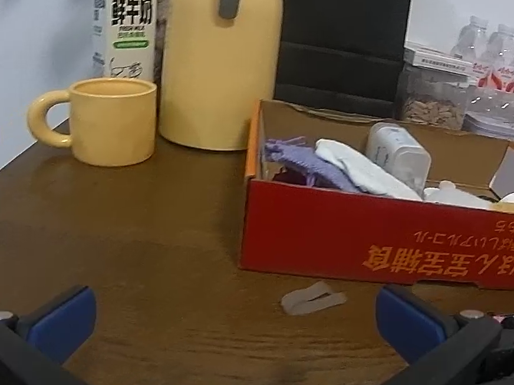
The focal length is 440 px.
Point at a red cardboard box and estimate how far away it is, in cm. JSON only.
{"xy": [296, 229], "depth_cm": 28.6}
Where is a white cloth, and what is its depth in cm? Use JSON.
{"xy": [372, 178], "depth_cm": 33.7}
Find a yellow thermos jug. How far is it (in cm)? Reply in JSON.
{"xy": [224, 16], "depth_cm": 44.3}
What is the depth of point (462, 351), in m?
0.076
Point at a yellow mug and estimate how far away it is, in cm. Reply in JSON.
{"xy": [113, 115], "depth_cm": 42.5}
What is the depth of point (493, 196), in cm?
47.9
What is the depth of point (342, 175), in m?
0.331
